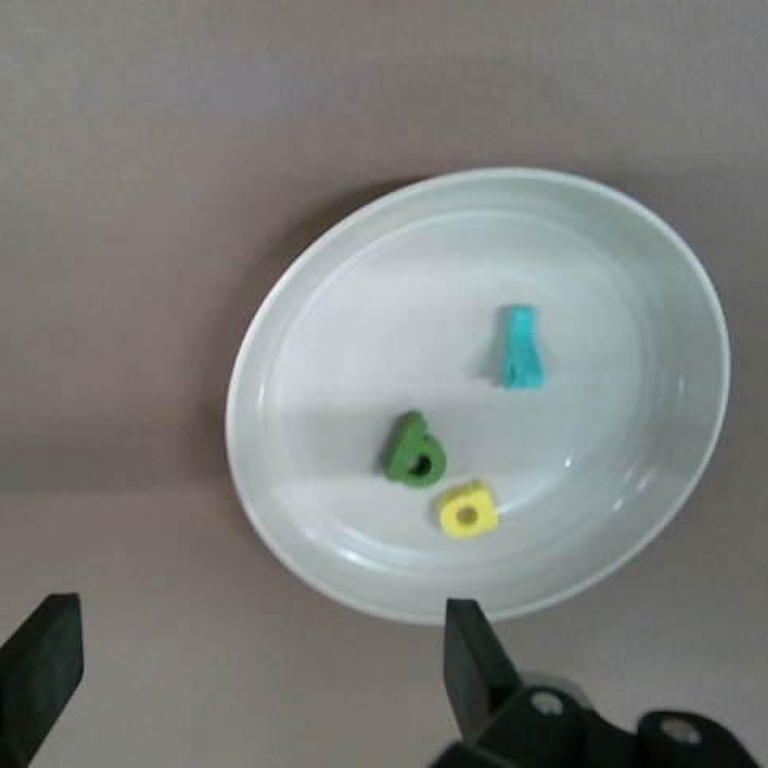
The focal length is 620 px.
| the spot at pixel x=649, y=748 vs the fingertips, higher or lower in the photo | lower |
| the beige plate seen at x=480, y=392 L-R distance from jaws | right: 3.3 inches |
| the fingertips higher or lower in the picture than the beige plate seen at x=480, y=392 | lower |
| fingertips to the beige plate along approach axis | 4.0 inches |
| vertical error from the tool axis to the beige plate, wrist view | up: 1.8 inches |
